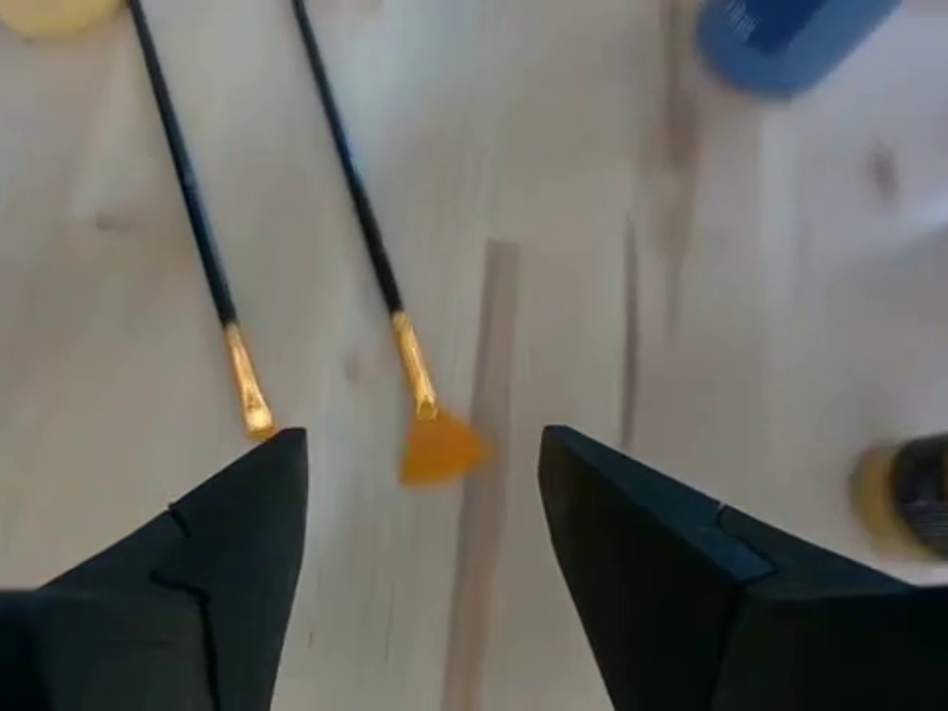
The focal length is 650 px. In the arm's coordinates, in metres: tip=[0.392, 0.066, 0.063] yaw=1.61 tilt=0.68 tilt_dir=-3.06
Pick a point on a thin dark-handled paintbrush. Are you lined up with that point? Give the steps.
Thin dark-handled paintbrush: at (259, 421)
Spot straight below the gripper: (424, 501)
Offset right in the picture ≈ -0.045 m
Offset up in the picture ≈ 0.022 m
Picture right, in the arm's axes = (cos(yaw), sin(yaw)) = (cos(1.61), sin(1.61)) = (-0.039, 0.999)
Picture up, in the arm's axes = (-sin(yaw), cos(yaw)) = (-0.999, -0.039)
Move = offset right × picture right + offset up × picture up = -0.045 × (-0.039, 0.999) + 0.022 × (-0.999, -0.039) = (-0.020, -0.046) m
Target = tip + move = (0.392, 0.066) + (-0.020, -0.046) = (0.372, 0.020) m
Length of the move = √((-0.020)² + (-0.046)²) = 0.050 m
Lined up (within 0.02 m)? 0.050 ≥ 0.02, so no
